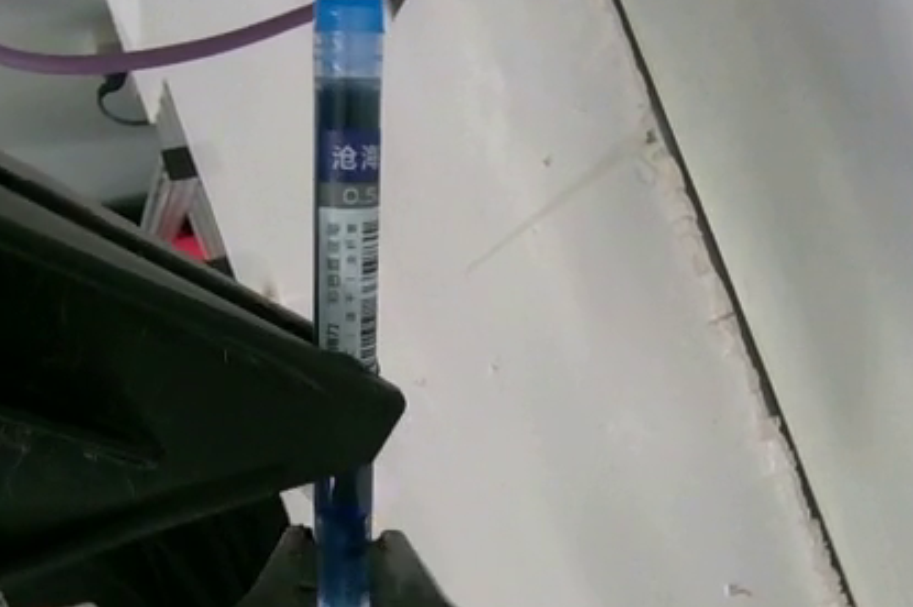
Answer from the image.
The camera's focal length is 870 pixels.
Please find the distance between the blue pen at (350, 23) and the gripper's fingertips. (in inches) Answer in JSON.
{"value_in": 3.2}
